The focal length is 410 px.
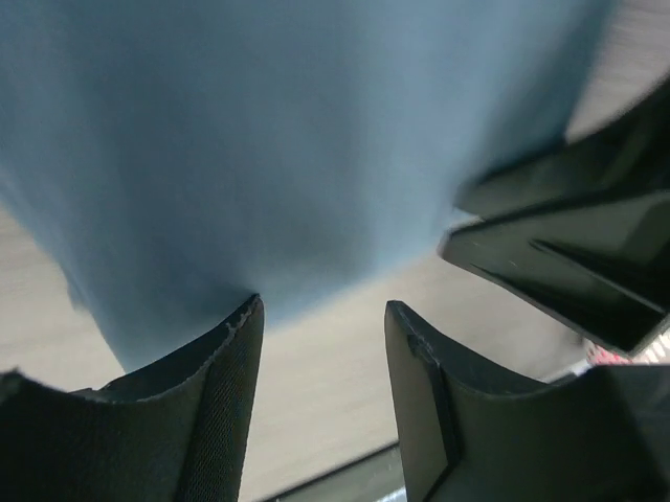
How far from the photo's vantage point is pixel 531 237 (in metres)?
0.15

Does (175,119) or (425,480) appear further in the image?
(175,119)

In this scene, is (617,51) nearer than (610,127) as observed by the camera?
No

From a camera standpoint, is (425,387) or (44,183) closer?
(425,387)

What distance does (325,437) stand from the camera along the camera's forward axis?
1.094 feet

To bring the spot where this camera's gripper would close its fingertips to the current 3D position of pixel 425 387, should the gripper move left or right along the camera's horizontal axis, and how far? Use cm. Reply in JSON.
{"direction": "right", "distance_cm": 2.2}

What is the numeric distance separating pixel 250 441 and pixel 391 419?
0.14 meters

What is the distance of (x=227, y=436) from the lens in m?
0.09

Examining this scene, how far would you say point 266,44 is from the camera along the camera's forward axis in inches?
5.12

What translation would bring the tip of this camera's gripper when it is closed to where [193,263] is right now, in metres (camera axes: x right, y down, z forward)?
(-0.051, -0.014, 0.008)

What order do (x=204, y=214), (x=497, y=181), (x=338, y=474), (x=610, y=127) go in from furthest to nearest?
(x=338, y=474) > (x=497, y=181) > (x=610, y=127) > (x=204, y=214)

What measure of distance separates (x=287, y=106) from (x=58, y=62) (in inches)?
2.66

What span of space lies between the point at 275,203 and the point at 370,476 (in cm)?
37.1

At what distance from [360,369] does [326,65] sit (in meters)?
0.22

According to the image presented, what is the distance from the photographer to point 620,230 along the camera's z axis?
0.445 feet

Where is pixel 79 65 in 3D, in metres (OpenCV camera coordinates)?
(-0.070, -0.052, 0.111)

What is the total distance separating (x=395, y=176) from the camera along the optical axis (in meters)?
0.18

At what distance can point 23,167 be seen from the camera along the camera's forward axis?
0.12m

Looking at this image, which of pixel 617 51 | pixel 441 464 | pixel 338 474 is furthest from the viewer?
pixel 338 474

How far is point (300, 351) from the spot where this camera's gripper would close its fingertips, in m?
0.11

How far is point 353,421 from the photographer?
0.34 m

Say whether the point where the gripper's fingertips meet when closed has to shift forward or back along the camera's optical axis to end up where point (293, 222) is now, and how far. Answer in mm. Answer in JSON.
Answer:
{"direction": "forward", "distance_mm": 22}

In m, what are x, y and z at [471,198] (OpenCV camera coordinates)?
(0.068, -0.028, 0.207)

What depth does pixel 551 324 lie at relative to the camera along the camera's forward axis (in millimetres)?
420

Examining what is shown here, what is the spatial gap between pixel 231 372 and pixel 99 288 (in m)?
0.08

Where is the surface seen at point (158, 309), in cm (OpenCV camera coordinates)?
(-6.9, 2.2, 16.0)

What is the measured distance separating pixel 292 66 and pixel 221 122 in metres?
0.03
